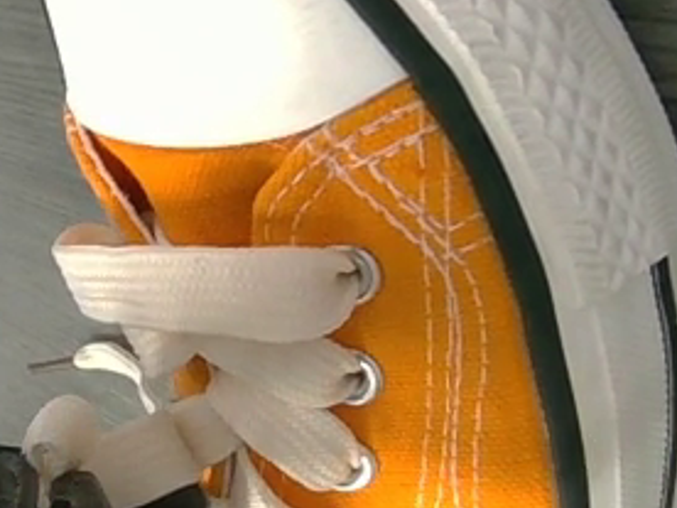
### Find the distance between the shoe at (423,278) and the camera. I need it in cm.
14 cm

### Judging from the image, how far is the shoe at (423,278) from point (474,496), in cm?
4 cm

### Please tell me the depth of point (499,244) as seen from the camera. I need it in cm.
14 cm

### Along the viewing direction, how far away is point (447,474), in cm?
16 cm

